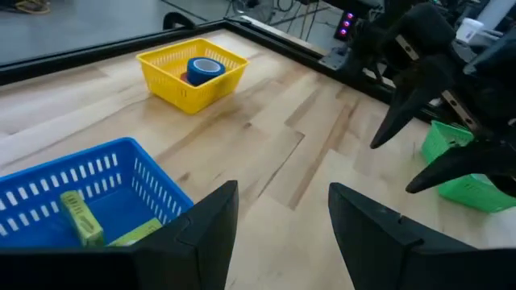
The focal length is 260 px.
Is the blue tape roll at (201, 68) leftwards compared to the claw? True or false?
true

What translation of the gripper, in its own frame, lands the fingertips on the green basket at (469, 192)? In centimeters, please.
31.9 cm right, 14.9 cm down, 26.4 cm forward

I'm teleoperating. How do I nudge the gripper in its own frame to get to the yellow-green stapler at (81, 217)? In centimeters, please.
16.4 cm left, 7.7 cm down, 9.0 cm forward

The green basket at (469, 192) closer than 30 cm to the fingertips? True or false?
false

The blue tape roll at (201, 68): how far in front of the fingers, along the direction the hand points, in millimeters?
~352 mm

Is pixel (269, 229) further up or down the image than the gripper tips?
down

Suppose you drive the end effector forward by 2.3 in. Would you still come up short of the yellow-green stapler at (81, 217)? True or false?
true

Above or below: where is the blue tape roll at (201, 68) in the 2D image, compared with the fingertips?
above

